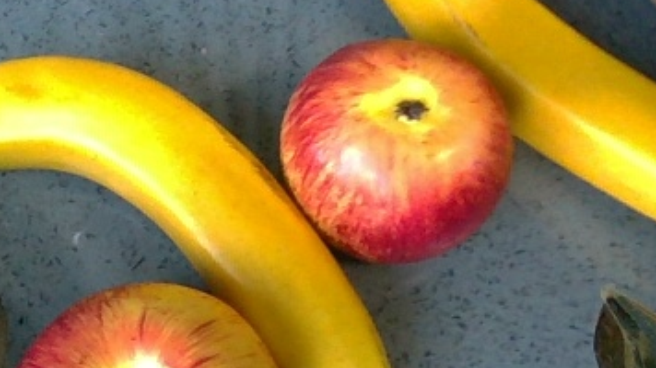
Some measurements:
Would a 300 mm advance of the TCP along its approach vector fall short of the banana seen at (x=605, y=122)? No.
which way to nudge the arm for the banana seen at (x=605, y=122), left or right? I'm going with right.
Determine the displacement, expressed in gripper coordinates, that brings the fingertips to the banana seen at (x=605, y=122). Shift 113 mm right, 38 mm down and 134 mm forward.
